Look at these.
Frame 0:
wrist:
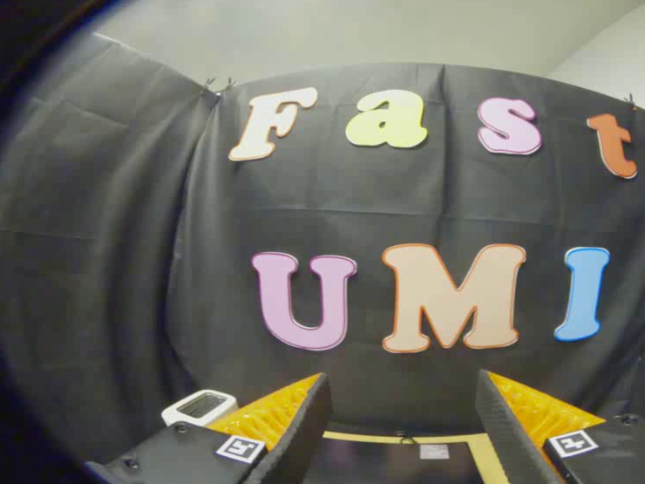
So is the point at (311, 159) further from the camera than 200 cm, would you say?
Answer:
No
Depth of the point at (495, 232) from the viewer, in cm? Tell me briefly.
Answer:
Somewhere near 59.4 cm.
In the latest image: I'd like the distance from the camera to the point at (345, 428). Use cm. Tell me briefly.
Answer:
I'd estimate 66.2 cm.
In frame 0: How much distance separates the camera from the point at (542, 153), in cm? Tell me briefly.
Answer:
56.9 cm from the camera.
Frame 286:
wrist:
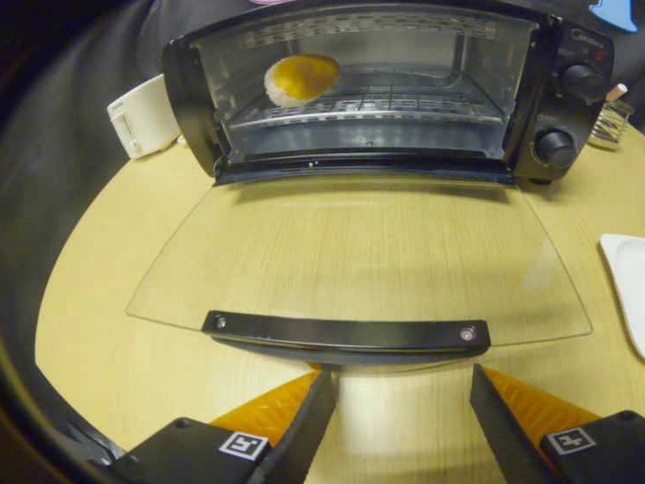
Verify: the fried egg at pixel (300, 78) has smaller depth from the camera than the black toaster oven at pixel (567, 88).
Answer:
No
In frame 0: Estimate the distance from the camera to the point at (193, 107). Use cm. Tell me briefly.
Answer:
Its depth is about 86.2 cm.
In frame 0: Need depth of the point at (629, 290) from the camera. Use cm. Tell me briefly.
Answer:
Roughly 43.8 cm.
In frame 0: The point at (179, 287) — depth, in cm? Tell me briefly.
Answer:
Somewhere near 86.4 cm.
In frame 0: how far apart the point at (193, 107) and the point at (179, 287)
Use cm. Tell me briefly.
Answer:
~70.9 cm
